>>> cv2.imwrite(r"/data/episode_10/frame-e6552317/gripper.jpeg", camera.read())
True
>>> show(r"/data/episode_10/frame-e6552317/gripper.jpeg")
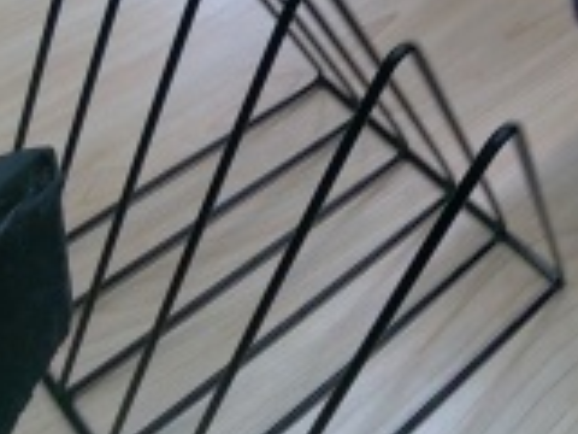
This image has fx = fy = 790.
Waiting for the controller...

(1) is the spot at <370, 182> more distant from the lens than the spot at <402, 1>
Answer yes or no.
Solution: No.
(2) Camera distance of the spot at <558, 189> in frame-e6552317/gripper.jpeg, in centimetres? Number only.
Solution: 36.7
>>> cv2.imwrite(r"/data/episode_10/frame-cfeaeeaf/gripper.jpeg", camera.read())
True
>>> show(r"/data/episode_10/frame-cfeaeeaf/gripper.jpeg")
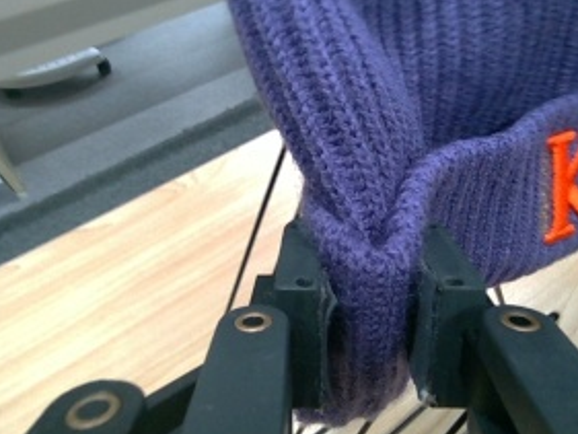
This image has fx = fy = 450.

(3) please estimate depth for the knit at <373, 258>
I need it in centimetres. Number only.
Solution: 8.2
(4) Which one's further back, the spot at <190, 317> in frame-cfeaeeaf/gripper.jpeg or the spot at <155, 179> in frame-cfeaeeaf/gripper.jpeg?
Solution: spot at <155, 179> in frame-cfeaeeaf/gripper.jpeg
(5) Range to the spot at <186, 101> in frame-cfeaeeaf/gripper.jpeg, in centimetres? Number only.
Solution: 156.1
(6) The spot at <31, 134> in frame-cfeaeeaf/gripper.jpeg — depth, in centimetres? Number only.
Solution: 151.3
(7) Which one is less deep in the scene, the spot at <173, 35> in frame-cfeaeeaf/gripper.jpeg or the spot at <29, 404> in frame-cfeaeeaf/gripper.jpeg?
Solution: spot at <29, 404> in frame-cfeaeeaf/gripper.jpeg
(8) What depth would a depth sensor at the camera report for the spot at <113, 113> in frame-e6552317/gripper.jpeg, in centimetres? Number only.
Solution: 39.1
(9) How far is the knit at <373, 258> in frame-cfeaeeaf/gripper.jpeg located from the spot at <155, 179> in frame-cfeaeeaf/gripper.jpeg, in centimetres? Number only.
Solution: 131.8
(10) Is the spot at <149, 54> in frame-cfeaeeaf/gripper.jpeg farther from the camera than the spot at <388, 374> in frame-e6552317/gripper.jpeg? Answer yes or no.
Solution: Yes.
